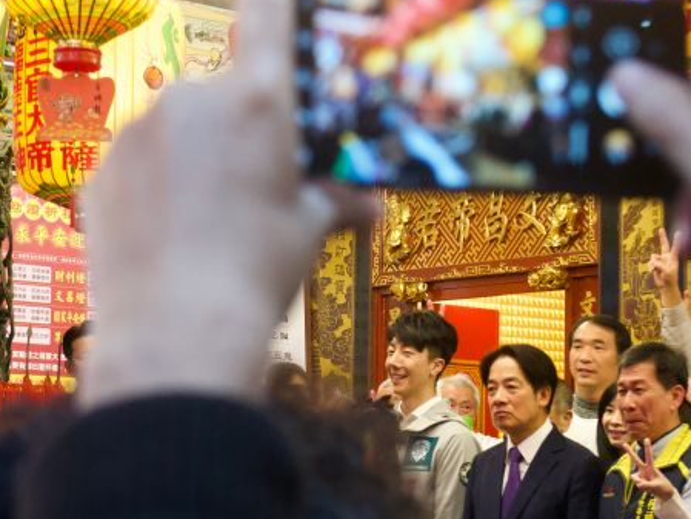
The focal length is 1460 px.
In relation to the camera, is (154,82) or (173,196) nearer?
(173,196)

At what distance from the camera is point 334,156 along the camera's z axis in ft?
2.56

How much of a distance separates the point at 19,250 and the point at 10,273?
4.84 m

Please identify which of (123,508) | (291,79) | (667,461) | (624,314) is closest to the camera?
(123,508)

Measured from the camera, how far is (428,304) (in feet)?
36.5

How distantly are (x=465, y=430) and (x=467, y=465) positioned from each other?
0.51 feet

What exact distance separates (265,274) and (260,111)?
0.26 ft

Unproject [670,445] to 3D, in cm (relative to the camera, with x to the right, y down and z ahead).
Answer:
(103, 59, 466)

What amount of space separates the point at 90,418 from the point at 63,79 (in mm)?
5146

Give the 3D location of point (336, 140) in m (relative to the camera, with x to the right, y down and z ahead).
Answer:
(-0.01, -0.06, 0.79)

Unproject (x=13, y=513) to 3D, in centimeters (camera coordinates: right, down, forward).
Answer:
(-19, 14, 81)

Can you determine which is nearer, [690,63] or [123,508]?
[123,508]

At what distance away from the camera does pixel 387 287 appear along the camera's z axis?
11483mm

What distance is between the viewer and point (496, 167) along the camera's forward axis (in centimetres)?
84

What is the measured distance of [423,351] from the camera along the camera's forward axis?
238 inches

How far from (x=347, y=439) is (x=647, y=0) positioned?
32 cm

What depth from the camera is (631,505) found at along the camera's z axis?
15.1ft

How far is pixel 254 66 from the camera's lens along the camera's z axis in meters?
0.73

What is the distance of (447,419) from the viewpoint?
5852 millimetres

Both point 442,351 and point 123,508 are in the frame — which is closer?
point 123,508

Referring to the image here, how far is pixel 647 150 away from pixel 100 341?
319 millimetres

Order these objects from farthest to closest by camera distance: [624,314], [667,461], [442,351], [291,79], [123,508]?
1. [624,314]
2. [442,351]
3. [667,461]
4. [291,79]
5. [123,508]

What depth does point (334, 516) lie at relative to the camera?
0.81 metres
